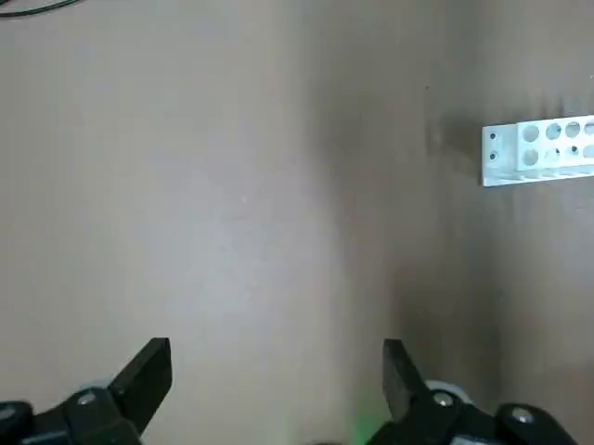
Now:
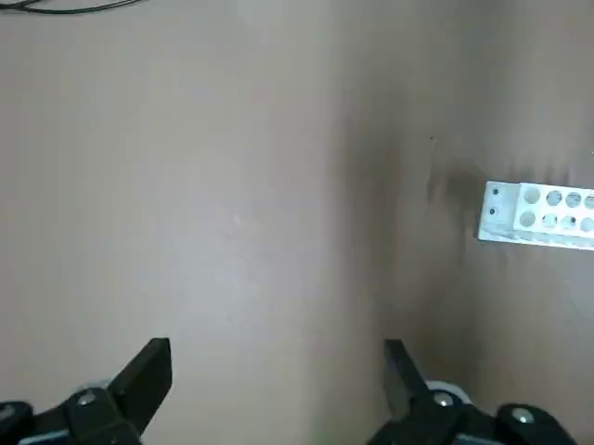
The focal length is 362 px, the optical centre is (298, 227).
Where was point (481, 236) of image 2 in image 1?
[485, 183]
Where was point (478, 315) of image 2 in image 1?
[492, 261]
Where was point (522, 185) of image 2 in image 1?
[519, 125]
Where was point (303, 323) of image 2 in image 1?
[322, 296]
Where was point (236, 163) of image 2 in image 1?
[230, 148]
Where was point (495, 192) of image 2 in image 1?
[492, 136]
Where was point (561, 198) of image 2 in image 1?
[560, 130]
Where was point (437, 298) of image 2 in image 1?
[450, 250]
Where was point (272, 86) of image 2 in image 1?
[253, 63]
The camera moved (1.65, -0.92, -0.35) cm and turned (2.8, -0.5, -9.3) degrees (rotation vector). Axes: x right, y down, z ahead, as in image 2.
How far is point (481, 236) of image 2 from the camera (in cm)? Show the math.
In image 1: (485, 183)
Lens distortion: small
Without the rotation = (485, 183) rotated by (-2.8, 0.5, 9.3) degrees = (492, 232)
Shift in x = 492 − 481 = 11 px
Pixels from centre = 492 − 298 = 194 px
Depth = (focal length × move right − pixels from centre × move ahead) ÷ shift = (362 × 1.65 − 194 × (-0.35)) ÷ 11 = (597.3 − (-67.9)) ÷ 11 = 665.2 ÷ 11 = 60.5 cm
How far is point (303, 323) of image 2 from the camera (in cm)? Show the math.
In image 1: (322, 296)
Lens distortion: small
Without the rotation = (322, 296) rotated by (-2.8, 0.5, 9.3) degrees = (312, 318)
Shift in x = 312 − 303 = 9 px, too small to triangulate
Estimated depth ≈ 63.1 cm
